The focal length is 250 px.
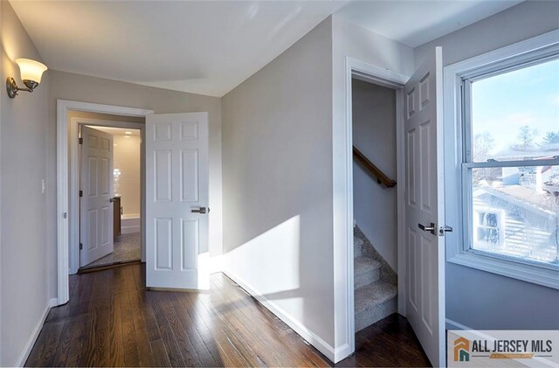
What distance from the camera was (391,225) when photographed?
2461 millimetres

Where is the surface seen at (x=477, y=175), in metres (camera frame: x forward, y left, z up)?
(1.97, -1.54, 0.07)

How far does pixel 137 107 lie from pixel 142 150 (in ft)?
3.29

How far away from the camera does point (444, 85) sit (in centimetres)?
206

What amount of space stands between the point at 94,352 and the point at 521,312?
9.74 feet

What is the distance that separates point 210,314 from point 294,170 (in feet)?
5.08

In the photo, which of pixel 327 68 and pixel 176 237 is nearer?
pixel 327 68

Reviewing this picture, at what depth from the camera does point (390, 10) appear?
5.62 feet

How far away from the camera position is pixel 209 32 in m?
1.98

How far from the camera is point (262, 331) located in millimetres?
2084

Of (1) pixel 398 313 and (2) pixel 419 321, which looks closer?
(2) pixel 419 321

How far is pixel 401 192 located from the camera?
228cm

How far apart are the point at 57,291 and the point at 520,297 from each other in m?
3.93

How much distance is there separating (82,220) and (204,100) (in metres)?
2.37

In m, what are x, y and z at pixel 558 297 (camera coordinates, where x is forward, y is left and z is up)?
(1.54, -1.70, -0.69)

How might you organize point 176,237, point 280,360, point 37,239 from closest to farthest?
point 280,360 < point 37,239 < point 176,237

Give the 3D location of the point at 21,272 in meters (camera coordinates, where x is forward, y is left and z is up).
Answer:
(1.74, 1.77, -0.60)

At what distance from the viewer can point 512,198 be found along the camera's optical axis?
1785 millimetres

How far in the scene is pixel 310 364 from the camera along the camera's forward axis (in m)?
1.71

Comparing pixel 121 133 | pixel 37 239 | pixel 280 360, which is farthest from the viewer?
pixel 121 133

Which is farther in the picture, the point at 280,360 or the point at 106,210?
the point at 106,210

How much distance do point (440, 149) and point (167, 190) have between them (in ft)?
8.86

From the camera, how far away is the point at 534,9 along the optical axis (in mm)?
1611
